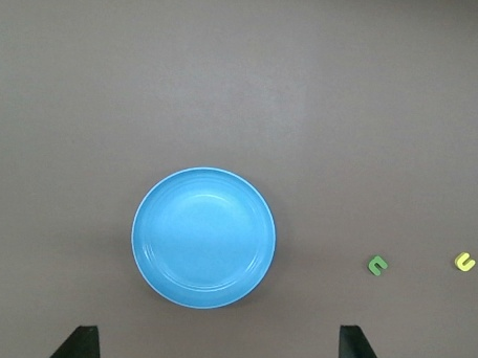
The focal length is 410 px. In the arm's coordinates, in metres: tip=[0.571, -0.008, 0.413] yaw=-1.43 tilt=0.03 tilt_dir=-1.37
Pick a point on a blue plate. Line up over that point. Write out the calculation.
Blue plate: pixel (203, 237)
Spot straight below the gripper: (229, 199)
Error right in the picture ≈ -0.038 m
Error up in the picture ≈ -0.053 m
Picture right, in the arm's axes = (cos(yaw), sin(yaw)) = (cos(-1.43), sin(-1.43)) = (0.140, -0.990)
Picture up, in the arm's axes = (-sin(yaw), cos(yaw)) = (0.990, 0.140)
Move = error right × picture right + error up × picture up = -0.038 × (0.140, -0.990) + (-0.053) × (0.990, 0.140) = (-0.058, 0.030) m
Goal = tip + move = (0.571, -0.008) + (-0.058, 0.030) = (0.513, 0.022) m
Distance to move = √((-0.058)² + 0.030²) = 0.065 m
Lined up already (within 0.02 m)? 0.065 ≥ 0.02, so no
